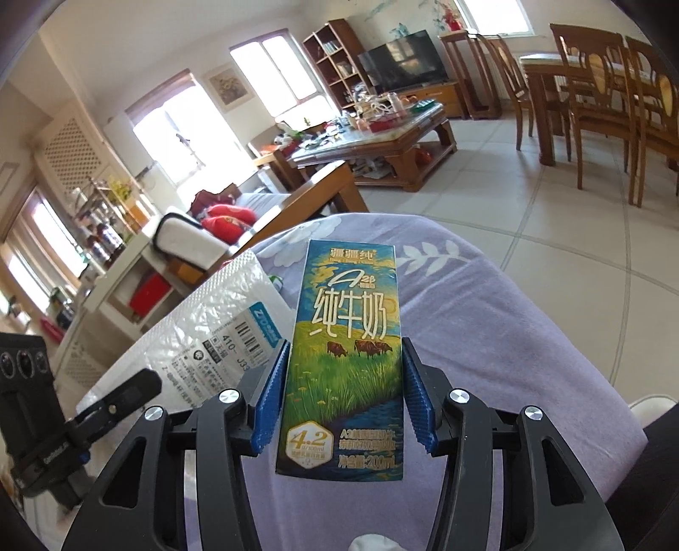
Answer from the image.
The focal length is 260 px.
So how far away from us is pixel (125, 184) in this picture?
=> It's about 1.32 m away.
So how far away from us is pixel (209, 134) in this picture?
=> It's about 2.62 m away.
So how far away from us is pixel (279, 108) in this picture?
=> It's about 3.06 m away.
